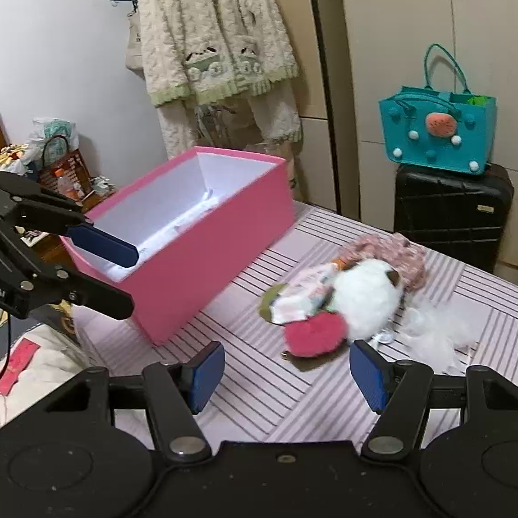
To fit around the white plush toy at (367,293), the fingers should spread 0.068 m.
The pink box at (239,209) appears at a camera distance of 0.408 m.
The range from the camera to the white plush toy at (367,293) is 0.312 m.
